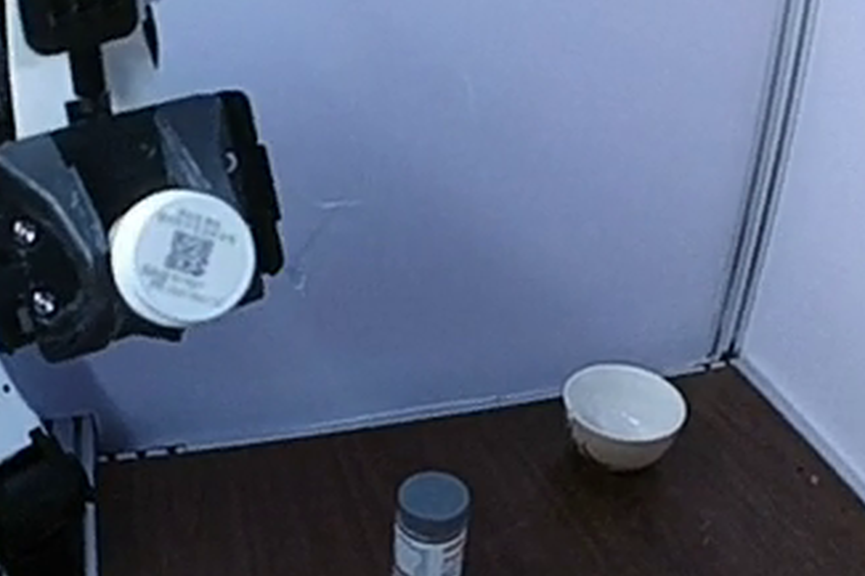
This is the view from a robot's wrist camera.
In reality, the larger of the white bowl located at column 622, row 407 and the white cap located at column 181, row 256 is the white bowl.
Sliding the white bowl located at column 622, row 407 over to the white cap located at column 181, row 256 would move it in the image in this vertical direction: up.
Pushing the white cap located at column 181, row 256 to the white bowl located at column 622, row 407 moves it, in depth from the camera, farther
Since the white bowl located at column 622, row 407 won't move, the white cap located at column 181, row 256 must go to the right in the image to meet it.
